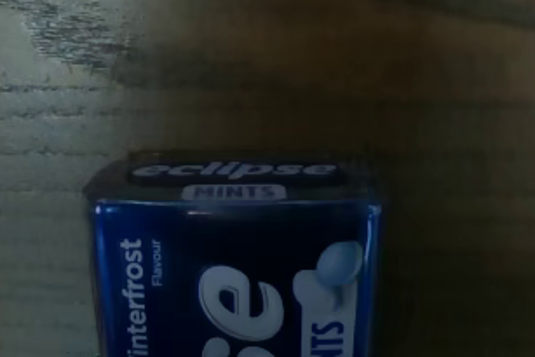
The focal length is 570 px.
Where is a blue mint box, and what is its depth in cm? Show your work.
Pixel: (239, 237)
Edges: (98, 323), (372, 323)
Size in pixels = 372 − 98 = 274 px
Actual size ≈ 3.6 cm
Distance from the camera = focal length × actual size ÷ size in pixels = 570 × 3.6 ÷ 274 = 7.5 cm
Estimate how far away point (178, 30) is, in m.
0.088
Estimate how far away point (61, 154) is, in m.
0.093
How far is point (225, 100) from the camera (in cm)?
9.0
